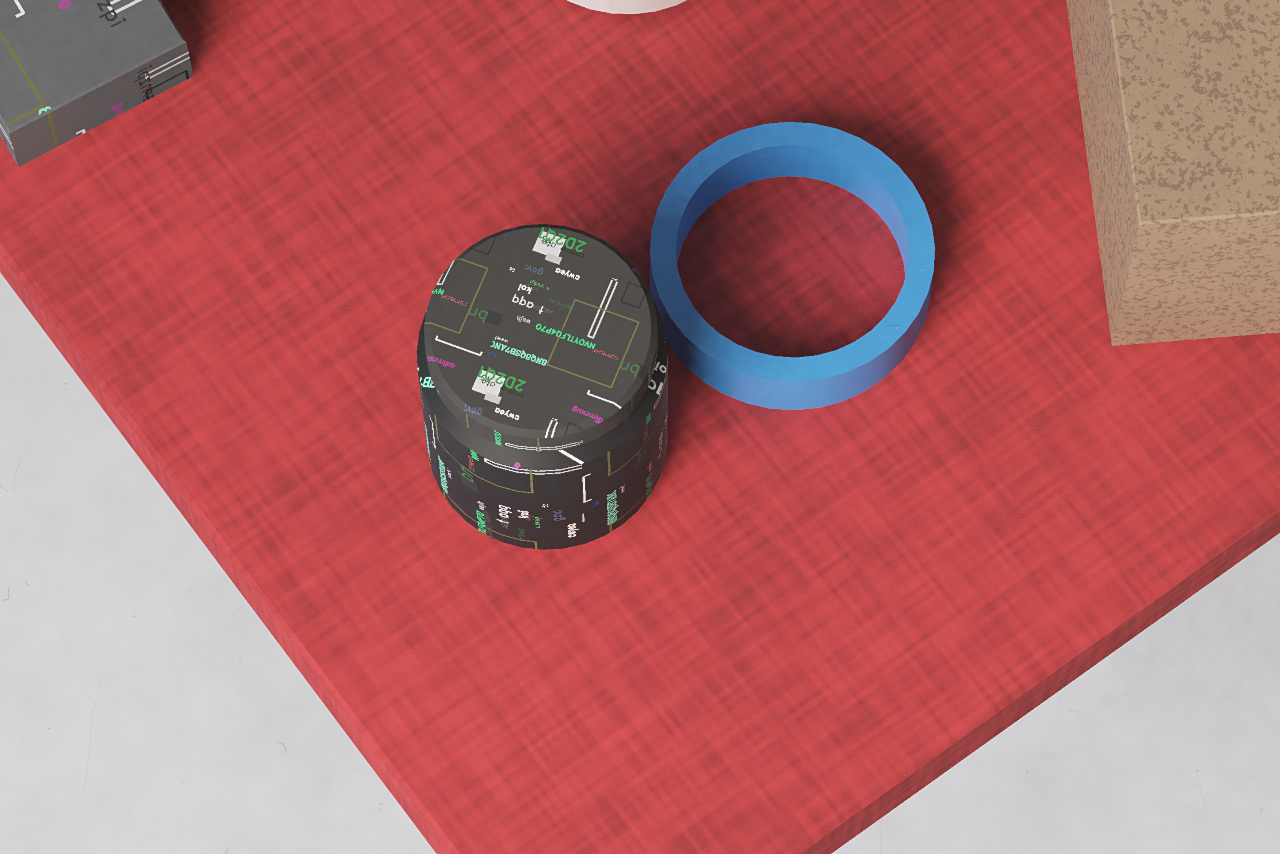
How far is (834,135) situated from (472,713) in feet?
0.74

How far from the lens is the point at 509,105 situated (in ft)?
5.22

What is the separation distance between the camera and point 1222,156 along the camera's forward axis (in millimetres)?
1476

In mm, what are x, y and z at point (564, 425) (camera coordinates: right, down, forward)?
(-23, 0, 1444)

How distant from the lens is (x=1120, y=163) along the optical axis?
1.50m

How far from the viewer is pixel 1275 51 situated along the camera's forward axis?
1.49 m

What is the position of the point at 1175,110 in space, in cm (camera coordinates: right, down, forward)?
(16.7, -9.9, 148.3)

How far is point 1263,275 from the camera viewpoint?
4.964ft

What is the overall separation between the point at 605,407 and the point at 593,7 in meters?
0.20

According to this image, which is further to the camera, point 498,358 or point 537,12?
point 537,12

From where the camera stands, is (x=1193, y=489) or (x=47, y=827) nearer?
(x=1193, y=489)

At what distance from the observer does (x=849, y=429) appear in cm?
154.6

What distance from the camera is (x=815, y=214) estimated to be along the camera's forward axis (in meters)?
1.58

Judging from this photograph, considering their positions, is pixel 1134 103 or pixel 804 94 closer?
pixel 1134 103

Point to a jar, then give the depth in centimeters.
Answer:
(544, 387), 144.9 centimeters

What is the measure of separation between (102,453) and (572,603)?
98.6cm

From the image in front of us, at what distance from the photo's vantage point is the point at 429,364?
1.45m
